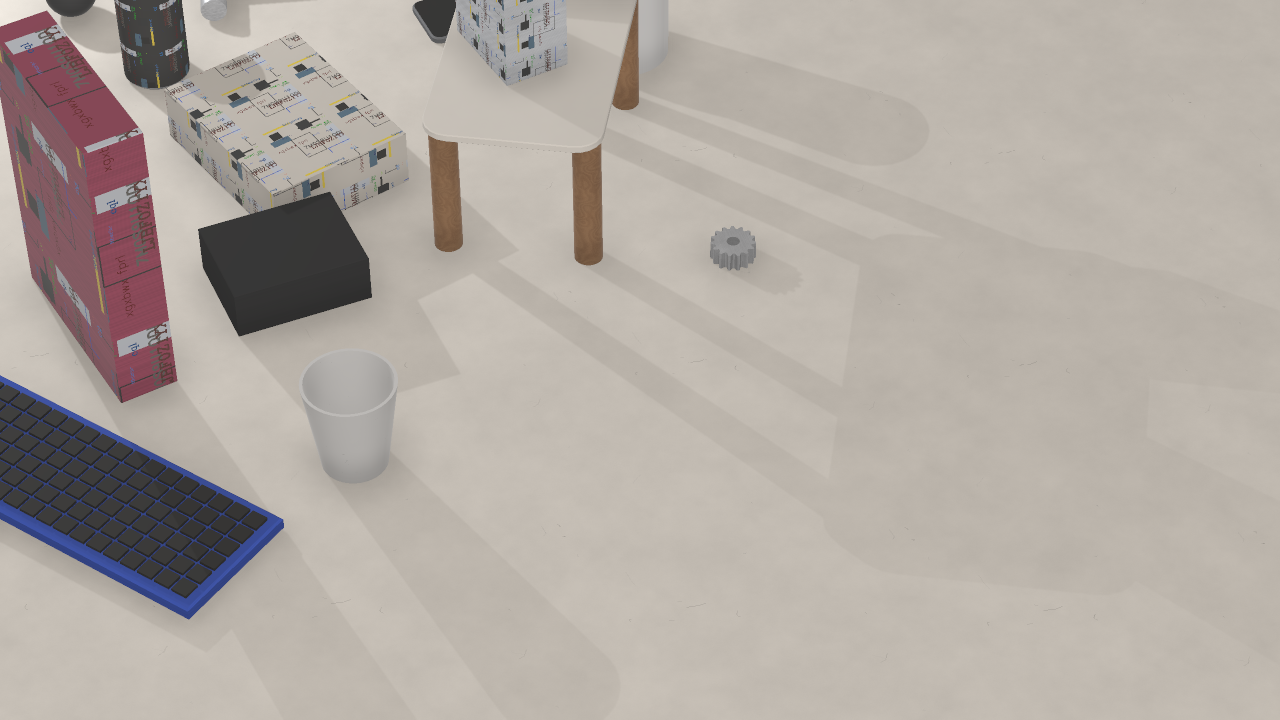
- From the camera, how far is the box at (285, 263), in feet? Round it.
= 10
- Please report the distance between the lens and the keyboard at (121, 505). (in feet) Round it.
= 9
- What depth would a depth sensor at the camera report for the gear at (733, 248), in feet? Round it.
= 10
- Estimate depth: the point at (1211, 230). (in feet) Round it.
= 10
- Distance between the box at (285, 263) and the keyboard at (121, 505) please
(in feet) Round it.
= 1
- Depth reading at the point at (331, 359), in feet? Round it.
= 9
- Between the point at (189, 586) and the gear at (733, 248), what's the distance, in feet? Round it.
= 2
